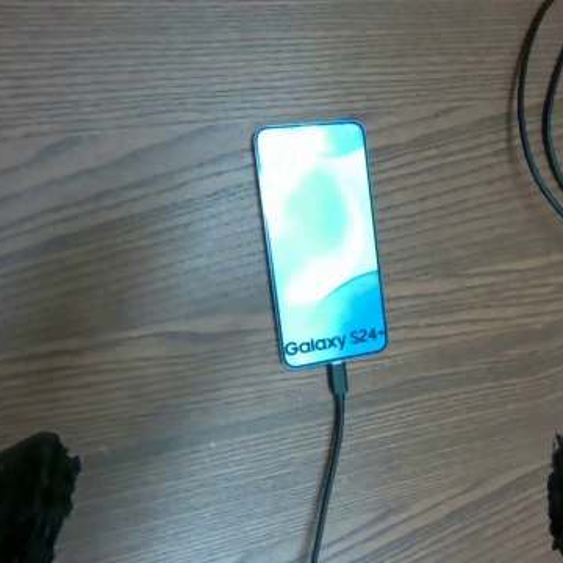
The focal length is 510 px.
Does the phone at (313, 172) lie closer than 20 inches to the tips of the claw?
Yes
